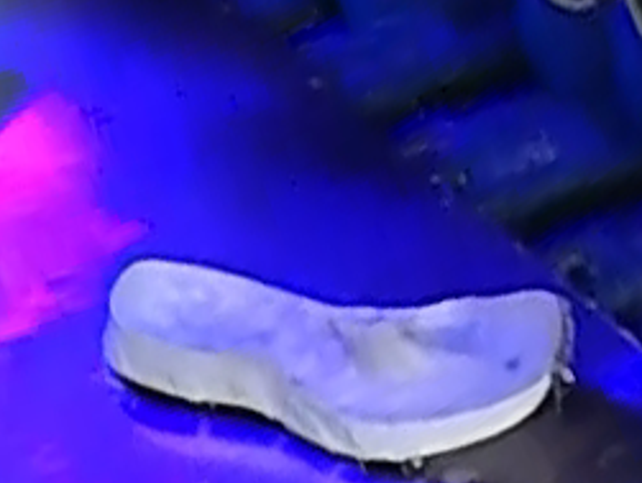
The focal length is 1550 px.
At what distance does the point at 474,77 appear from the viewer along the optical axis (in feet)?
2.751

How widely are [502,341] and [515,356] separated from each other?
0.014 m

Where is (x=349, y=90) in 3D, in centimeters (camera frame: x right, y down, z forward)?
(1.6, -8.5, 88.5)

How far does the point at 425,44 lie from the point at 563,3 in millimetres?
84

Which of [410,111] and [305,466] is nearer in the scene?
[305,466]

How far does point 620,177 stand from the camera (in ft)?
2.394

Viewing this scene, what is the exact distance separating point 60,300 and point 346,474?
0.598ft

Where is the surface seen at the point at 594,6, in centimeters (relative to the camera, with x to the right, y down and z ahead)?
(13.6, -11.6, 77.7)

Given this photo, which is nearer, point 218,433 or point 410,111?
point 218,433

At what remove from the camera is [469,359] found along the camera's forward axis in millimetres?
530

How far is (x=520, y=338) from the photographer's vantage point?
1.748 feet

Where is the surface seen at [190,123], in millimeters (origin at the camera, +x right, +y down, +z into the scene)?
(-69, -62, 827)

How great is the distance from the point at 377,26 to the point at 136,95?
15.8cm

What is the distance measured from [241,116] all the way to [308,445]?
0.345m

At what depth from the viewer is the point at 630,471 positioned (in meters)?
0.503

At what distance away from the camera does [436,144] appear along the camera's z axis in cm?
81.6

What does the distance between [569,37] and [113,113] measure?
23.9cm

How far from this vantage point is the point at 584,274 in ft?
2.180

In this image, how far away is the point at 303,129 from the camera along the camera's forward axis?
876 millimetres

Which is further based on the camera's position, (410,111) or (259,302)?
(410,111)

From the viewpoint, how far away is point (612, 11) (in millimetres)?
755
